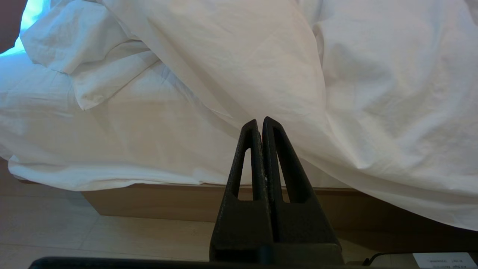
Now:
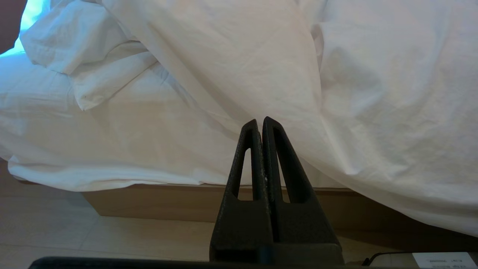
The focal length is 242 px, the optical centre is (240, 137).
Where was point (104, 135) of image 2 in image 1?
[105, 134]
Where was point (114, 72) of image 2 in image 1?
[114, 71]
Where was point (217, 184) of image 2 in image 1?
[217, 184]
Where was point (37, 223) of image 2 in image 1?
[37, 222]
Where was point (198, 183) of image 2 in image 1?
[198, 182]
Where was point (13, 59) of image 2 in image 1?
[13, 59]
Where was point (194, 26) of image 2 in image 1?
[195, 25]
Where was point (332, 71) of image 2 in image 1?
[333, 70]
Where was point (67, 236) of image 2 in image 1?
[68, 235]
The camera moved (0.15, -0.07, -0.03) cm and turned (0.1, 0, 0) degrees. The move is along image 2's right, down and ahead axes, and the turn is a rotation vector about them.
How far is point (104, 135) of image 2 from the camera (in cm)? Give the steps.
In image 1: (105, 134)
Lens distortion: small
Corrected for the turn = (105, 134) rotated by (-0.1, 0, 0) degrees = (105, 134)
Disparity in x = 105 - 104 = 1 px, too small to triangulate
Estimated depth ≈ 54.4 cm
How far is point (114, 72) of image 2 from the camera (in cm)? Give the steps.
In image 1: (114, 71)
Lens distortion: small
Corrected for the turn = (114, 71) rotated by (-0.1, 0, 0) degrees = (114, 71)
Disparity in y = 71 - 72 = -1 px, too small to triangulate
Estimated depth ≈ 47.0 cm
